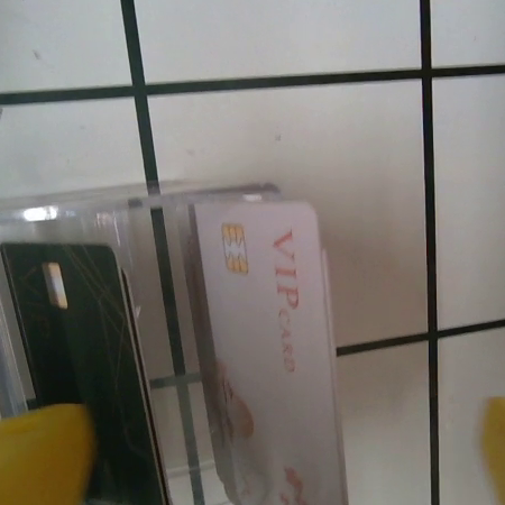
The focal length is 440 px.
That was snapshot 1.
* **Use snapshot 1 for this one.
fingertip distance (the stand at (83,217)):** 9 cm
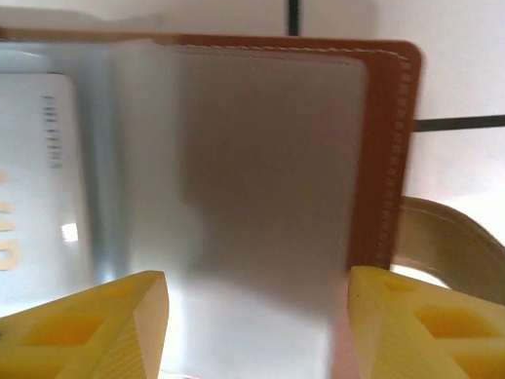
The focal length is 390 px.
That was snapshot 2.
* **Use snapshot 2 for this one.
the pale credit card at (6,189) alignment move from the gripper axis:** Left: 6 cm / up: 2 cm
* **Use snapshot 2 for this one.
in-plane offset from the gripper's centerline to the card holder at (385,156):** Right: 3 cm / up: 3 cm
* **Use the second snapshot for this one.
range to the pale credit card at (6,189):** 9 cm
